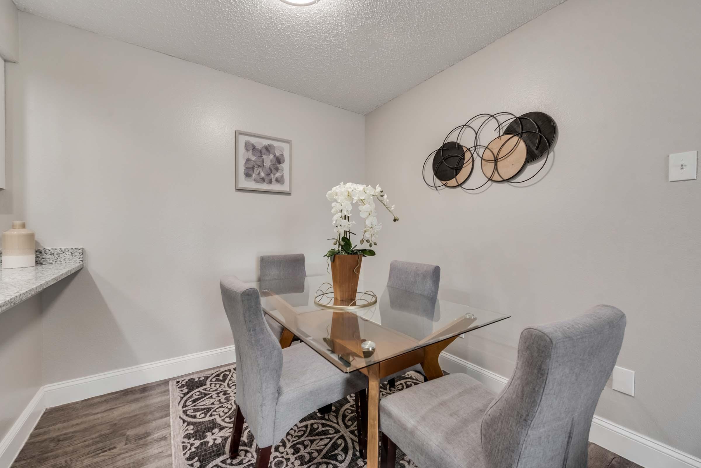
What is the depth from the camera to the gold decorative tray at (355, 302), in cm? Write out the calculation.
Opposite edges: (315, 292), (375, 303)
Real span parallel to the image plane: about 36.4 cm
Span in the image = sqrt((375 - 315)^2 + (303 - 292)^2) = 61 px
Focal length: about 290 px
Depth = focal length * real span / span in the image = 290 * 36.4 / 61 = 173.0 cm
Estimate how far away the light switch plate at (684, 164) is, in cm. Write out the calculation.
Opposite edges: (683, 152), (683, 180)
Real span parallel to the image plane: about 13.0 cm
Span in the image = 180 - 152 = 28 px
Depth = focal length * real span / span in the image = 290 * 13.0 / 28 = 134.6 cm
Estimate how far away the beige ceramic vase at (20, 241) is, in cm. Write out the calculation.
Opposite edges: (18, 221), (18, 268)
Real span parallel to the image plane: about 26.2 cm
Span in the image = 268 - 221 = 47 px
Depth = focal length * real span / span in the image = 290 * 26.2 / 47 = 161.7 cm
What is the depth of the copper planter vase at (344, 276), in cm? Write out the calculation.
Opposite edges: (346, 254), (346, 305)
Real span parallel to the image plane: about 29.6 cm
Span in the image = 305 - 254 = 51 px
Depth = focal length * real span / span in the image = 290 * 29.6 / 51 = 168.3 cm
